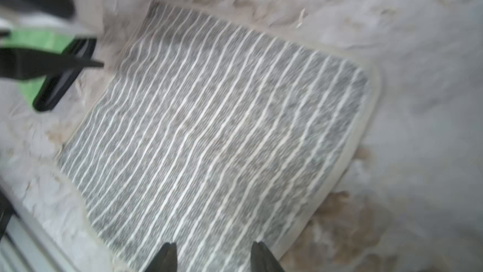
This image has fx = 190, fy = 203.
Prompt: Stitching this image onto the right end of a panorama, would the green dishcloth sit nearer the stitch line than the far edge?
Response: Yes

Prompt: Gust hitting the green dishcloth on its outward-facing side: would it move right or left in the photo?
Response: Right

